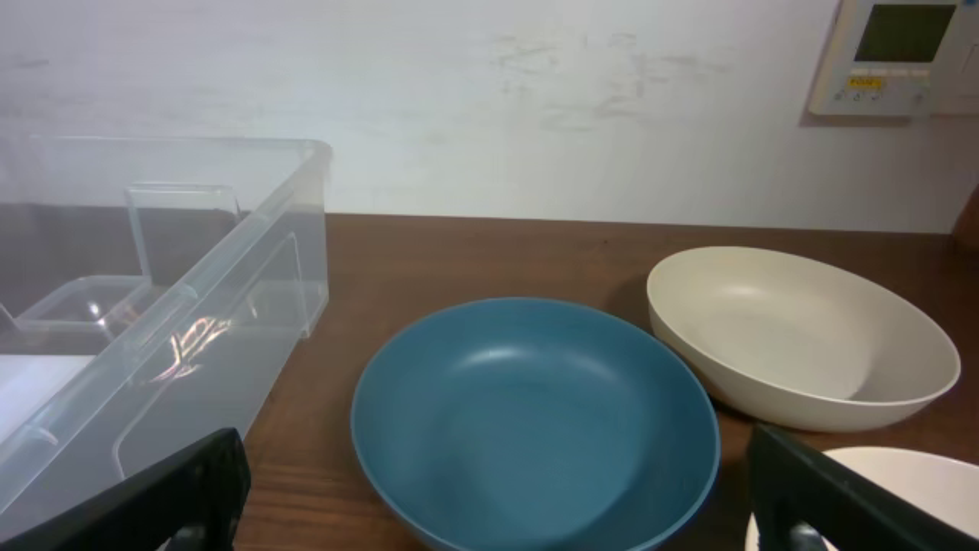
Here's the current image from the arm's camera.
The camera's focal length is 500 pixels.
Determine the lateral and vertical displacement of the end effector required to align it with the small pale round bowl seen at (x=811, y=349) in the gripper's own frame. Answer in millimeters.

264 mm right and 152 mm down

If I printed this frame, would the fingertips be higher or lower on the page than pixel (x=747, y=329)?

lower

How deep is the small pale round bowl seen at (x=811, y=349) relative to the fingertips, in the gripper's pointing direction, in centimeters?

roughly 27.0 cm

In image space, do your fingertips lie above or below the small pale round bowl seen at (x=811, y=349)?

below

